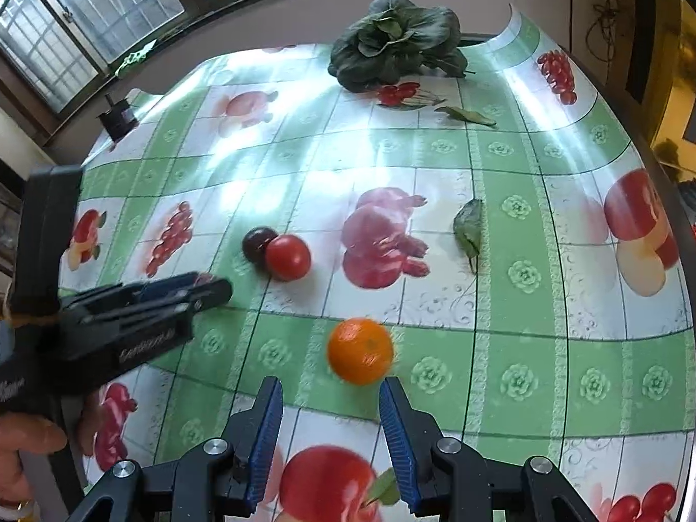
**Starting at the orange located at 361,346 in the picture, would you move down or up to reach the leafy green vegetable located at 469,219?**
up

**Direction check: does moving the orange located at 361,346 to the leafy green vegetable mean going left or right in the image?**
right

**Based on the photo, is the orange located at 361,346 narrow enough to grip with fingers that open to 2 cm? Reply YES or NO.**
NO

